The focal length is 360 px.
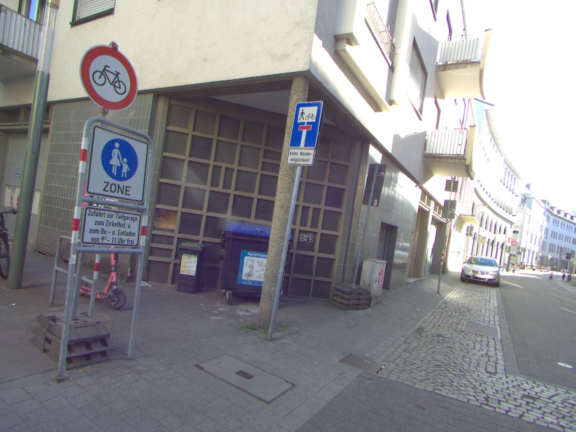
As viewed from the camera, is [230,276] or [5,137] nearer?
[230,276]

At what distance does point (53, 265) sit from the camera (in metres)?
7.31

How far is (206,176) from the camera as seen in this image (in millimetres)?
7209

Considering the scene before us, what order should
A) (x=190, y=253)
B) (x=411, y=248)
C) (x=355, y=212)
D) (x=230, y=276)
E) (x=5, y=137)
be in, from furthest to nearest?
(x=411, y=248) → (x=5, y=137) → (x=355, y=212) → (x=190, y=253) → (x=230, y=276)

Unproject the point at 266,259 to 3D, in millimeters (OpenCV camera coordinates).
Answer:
(-394, 755, 6343)

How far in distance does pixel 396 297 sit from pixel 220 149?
20.6ft

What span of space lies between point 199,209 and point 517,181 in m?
70.8

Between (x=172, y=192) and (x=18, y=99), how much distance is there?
6.35 m

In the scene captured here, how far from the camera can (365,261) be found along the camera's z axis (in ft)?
26.9

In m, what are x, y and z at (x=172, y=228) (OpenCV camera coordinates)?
(-2.36, 0.25, 7.13)

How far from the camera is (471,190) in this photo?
33.8 meters

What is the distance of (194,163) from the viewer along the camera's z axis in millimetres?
7141

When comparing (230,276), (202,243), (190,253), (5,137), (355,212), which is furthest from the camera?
(5,137)

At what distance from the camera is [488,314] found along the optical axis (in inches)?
375

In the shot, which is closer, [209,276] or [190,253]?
[190,253]

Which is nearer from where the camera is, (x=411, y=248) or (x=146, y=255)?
(x=146, y=255)

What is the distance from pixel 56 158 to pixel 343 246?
721 cm

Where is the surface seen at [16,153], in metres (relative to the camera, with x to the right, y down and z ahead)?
(-8.32, -1.85, 10.53)

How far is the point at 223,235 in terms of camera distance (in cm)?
699

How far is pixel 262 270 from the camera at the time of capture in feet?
20.8

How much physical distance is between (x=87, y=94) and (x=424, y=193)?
1340 cm

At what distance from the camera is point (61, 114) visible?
8.48 m

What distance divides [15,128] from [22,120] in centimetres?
52
